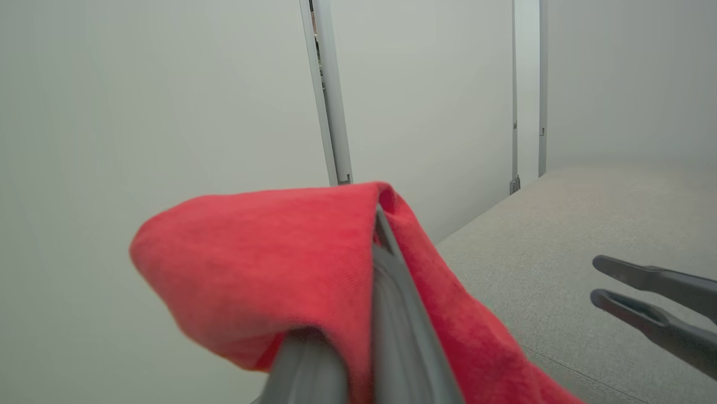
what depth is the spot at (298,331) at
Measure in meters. 0.061
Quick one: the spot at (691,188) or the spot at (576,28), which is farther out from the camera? spot at (576,28)
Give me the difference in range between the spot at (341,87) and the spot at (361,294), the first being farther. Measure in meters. 0.661
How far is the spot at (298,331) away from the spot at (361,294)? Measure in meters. 0.015
